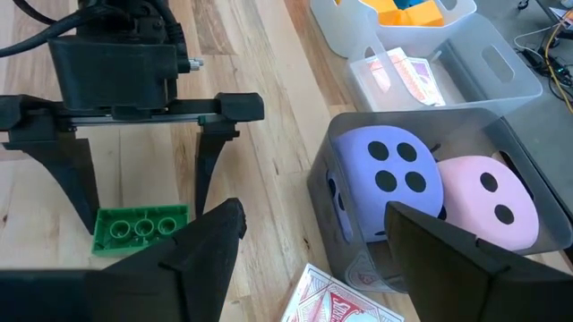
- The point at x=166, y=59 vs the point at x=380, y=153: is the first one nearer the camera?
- yes
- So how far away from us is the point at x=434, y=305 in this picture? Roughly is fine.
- 0.08m
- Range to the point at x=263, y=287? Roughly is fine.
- 0.24m
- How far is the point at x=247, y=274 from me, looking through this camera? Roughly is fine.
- 0.24m
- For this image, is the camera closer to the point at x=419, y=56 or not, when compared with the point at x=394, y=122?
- no
